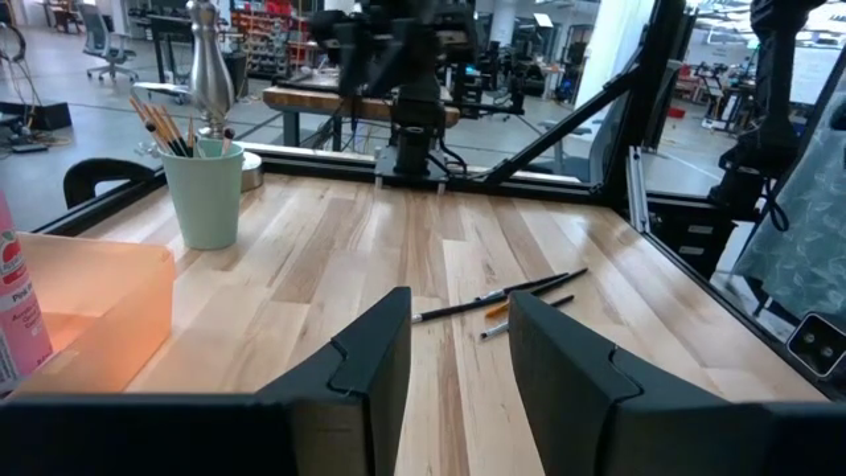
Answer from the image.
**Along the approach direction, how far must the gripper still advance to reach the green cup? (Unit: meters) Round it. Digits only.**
0.33

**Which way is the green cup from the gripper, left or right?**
left

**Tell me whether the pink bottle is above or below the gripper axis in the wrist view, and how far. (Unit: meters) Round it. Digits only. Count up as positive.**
-0.09

